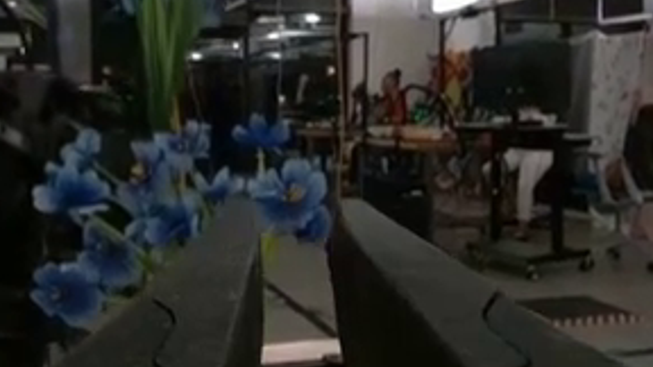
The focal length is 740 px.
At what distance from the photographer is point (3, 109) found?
0.496 metres

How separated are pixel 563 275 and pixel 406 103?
155.7cm

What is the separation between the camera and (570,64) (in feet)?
15.774

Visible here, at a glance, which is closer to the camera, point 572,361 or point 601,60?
point 572,361

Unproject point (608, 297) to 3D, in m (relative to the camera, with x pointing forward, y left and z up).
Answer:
(4.124, -1.448, -0.582)

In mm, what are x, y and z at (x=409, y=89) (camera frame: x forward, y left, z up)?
(5328, -573, 680)

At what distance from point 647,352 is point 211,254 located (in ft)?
11.804

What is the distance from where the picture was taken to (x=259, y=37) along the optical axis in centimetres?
527.6

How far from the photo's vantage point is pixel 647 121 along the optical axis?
4874mm

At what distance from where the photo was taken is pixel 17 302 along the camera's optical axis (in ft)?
2.026

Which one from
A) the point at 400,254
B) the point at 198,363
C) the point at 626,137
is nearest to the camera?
the point at 198,363

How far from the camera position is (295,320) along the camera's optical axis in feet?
11.949

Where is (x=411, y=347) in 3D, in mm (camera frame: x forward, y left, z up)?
(75, -8, -16)

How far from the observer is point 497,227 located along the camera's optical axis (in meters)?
4.935

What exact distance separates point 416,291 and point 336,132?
5238mm

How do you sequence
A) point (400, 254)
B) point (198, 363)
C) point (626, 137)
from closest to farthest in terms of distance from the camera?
point (198, 363)
point (400, 254)
point (626, 137)

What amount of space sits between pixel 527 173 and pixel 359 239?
4925 mm

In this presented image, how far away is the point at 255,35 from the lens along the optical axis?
5274 millimetres

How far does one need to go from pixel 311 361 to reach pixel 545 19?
5.060 m

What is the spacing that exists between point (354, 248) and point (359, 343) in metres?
0.011

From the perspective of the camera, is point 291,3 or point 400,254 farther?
point 291,3

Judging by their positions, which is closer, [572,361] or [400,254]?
[572,361]

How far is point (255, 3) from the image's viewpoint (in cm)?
527.5
